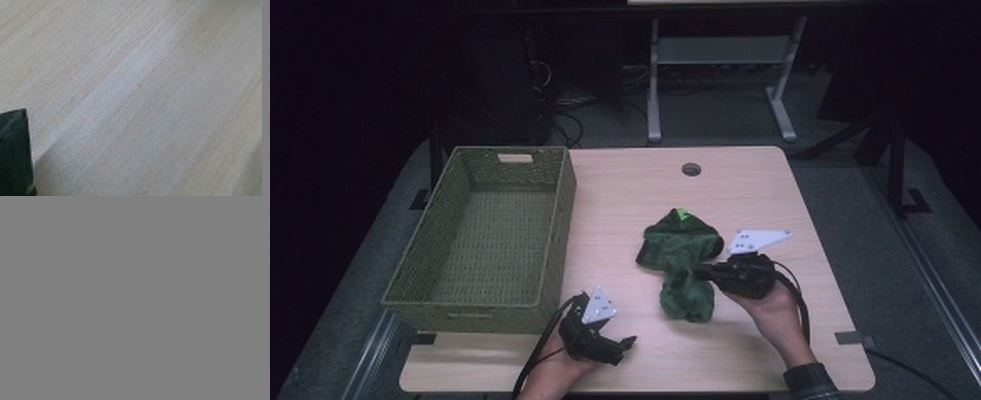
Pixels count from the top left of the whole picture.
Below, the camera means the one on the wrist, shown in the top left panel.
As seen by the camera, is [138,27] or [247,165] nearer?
[247,165]

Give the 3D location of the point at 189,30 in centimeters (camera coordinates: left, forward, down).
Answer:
(-2.2, 13.1, -2.6)

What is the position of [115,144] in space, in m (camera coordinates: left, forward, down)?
(0.005, 0.109, 0.015)

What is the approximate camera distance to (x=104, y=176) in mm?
104

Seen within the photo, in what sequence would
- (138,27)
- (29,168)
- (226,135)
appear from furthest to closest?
(138,27) > (226,135) > (29,168)

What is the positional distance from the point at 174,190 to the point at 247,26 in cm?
7.1

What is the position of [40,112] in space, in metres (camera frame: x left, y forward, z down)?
(0.030, 0.115, 0.005)

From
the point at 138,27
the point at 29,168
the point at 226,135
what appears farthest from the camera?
the point at 138,27

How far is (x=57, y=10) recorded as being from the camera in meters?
0.137

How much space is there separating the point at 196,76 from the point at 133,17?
35 mm

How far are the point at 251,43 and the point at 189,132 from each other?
0.045 meters

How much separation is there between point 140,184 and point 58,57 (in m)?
0.055

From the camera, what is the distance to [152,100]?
0.382 feet

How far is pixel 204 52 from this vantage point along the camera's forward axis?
0.126 meters

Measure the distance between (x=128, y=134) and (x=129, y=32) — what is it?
0.139 ft

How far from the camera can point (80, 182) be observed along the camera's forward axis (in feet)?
0.337

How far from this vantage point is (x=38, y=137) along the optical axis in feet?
0.362

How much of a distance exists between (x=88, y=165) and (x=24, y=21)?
0.214 ft

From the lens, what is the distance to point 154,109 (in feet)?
0.377

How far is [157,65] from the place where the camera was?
0.124 m

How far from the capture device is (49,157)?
10.7cm

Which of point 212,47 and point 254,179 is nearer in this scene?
point 254,179

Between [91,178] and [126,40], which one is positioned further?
[126,40]
